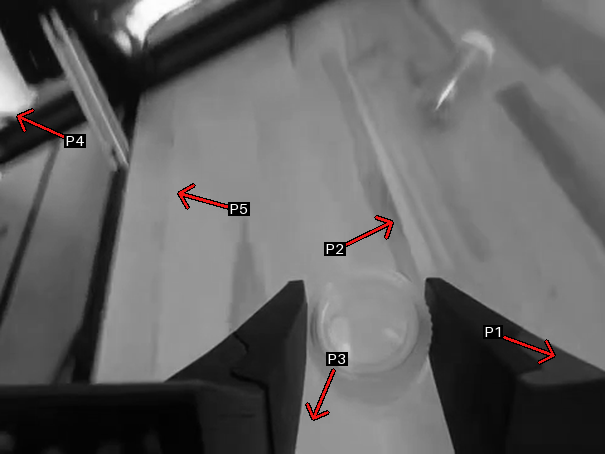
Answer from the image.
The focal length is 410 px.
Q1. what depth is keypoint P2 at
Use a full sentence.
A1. Looking through the camera, keypoint P2 is about 24.4 cm away.

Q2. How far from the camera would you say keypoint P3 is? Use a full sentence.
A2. From the lens, keypoint P3 is about 20.3 cm away.

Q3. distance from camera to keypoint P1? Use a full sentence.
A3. The distance from the camera to keypoint P1 is 6.4 cm.

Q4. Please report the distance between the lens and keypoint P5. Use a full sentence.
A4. The depth at keypoint P5 is 34.7 cm.

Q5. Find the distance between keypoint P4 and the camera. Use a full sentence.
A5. From the lens, keypoint P4 is about 53.5 cm away.

